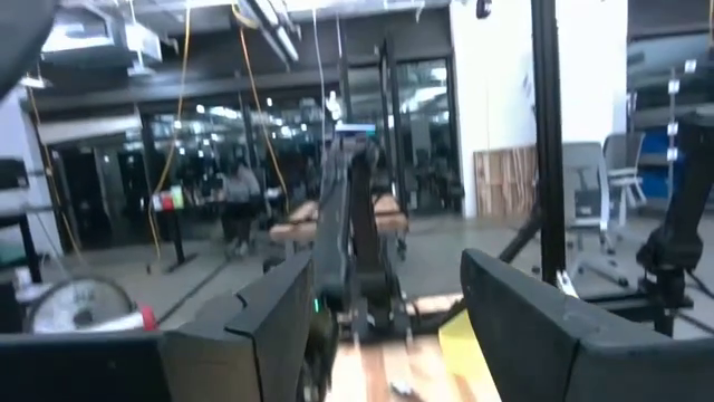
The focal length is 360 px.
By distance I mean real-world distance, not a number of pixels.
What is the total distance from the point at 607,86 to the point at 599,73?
0.526 feet

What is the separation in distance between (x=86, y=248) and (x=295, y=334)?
5.979 m

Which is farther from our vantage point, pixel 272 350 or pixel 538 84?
pixel 538 84

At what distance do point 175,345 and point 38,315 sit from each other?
10.306 feet

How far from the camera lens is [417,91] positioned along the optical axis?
4.824 metres

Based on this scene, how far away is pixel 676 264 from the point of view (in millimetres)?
729

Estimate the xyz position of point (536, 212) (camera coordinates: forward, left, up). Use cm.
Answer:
(72.7, -35.7, -1.6)

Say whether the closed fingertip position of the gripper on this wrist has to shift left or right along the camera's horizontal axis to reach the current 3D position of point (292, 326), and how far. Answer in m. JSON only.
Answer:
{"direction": "left", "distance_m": 0.025}

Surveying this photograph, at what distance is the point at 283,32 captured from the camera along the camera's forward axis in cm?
331.8

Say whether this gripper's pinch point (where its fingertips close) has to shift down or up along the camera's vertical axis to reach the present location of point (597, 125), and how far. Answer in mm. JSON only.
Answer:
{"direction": "up", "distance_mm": 830}

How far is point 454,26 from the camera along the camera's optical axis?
460.4 centimetres

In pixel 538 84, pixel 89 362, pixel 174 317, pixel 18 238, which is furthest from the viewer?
pixel 18 238

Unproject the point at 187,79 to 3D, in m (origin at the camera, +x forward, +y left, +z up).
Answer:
(4.607, 2.198, 1.600)

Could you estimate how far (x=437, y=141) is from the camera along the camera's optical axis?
491.1 centimetres

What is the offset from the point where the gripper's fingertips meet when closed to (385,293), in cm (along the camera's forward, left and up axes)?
(63.9, -4.4, -16.4)

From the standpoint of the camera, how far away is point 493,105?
4722mm

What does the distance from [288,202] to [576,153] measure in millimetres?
3007

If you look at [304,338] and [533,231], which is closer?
[304,338]

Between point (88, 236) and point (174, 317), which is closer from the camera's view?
point (174, 317)

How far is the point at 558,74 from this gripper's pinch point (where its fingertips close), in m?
0.731

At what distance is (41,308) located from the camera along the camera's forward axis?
2.328 metres

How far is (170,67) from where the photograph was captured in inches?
180.48

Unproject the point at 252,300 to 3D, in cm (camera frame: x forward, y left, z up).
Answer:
(7.2, 2.1, -1.9)

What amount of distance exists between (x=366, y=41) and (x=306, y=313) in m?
5.022

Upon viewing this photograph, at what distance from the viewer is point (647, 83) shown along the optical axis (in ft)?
13.880

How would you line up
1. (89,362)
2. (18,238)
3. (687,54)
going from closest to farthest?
(89,362) → (18,238) → (687,54)

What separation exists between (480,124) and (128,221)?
485.0 cm
